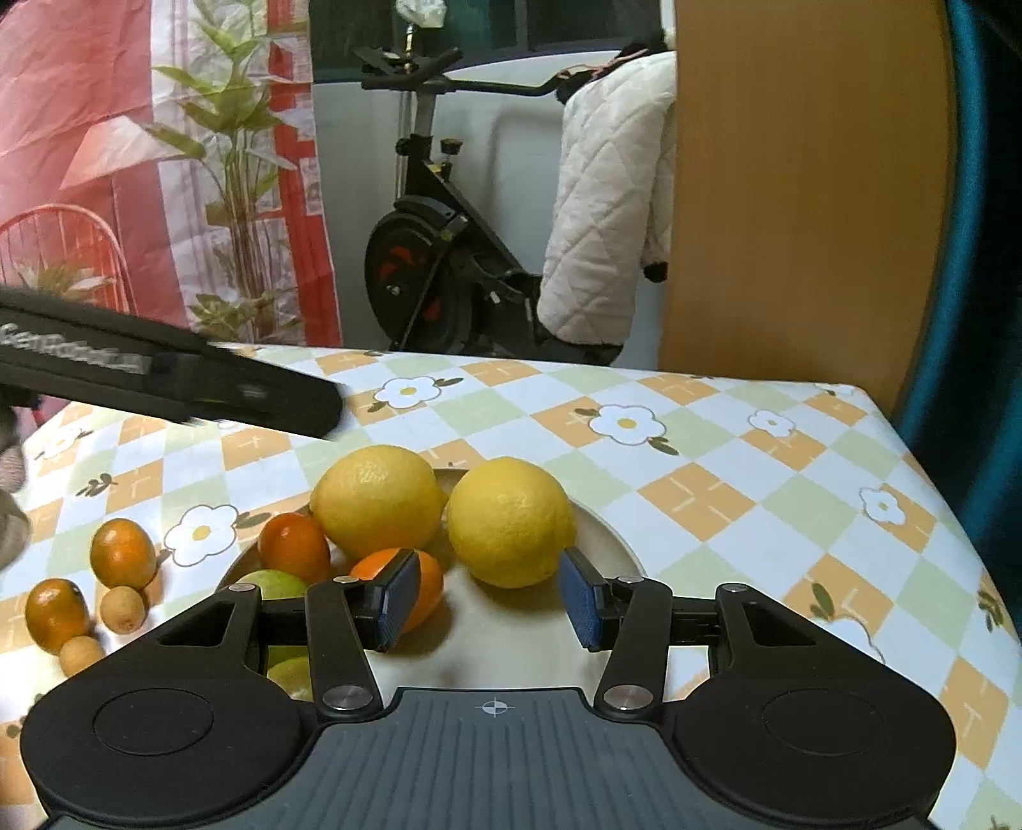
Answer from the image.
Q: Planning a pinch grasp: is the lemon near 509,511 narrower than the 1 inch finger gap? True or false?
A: false
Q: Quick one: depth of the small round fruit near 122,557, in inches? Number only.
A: 7.7
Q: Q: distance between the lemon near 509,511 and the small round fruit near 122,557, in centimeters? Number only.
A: 20.9
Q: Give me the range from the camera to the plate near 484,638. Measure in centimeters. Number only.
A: 19.4
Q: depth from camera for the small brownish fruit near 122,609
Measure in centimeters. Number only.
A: 18.1
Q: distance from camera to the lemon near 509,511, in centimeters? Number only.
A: 19.2
